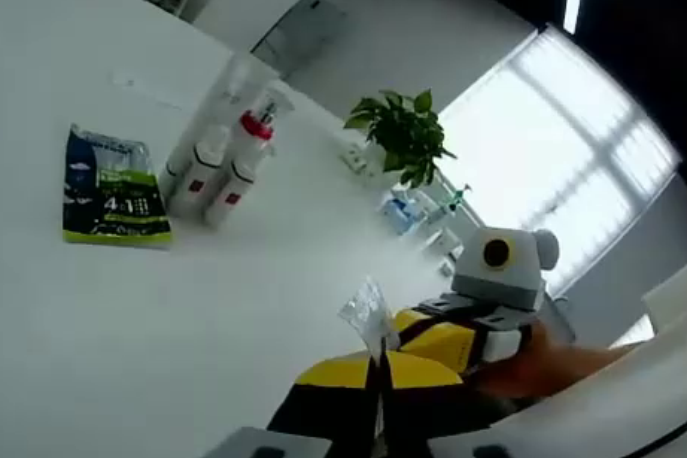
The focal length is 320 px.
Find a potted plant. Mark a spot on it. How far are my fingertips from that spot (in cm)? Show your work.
Where the fingertips would meet: pixel (368, 330), depth ≈ 12.4 cm
Potted plant: pixel (401, 124), depth ≈ 100.3 cm
Ahead = object depth - fingertip depth = 100.3 - 12.4 = 87.9 cm
Right of the fingertips ≈ 9.0 cm
Down from the fingertips ≈ -32.5 cm
Distance = sqrt(ahead^2 + right^2 + down^2) = sqrt(87.9^2 + 9.0^2 + (-32.5)^2) = 94.1 cm
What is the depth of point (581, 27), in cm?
196.8
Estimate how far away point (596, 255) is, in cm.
196.8
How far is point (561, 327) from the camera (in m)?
1.80
